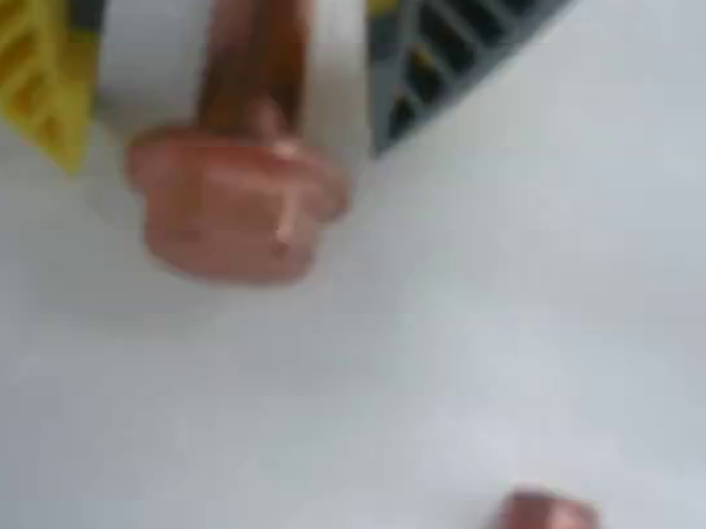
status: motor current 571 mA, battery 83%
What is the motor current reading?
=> The motor current is 571 mA.
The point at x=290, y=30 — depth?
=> 113 millimetres
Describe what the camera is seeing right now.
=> A blurry close-up shows a copper-coloured bolt between a yellow gripper finger and a grey one over a plain whitish surface, with part of another copper-coloured item at the bottom edge.
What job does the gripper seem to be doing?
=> Picking up or placing a bolt
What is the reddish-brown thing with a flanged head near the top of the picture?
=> It looks like a flanged bolt.
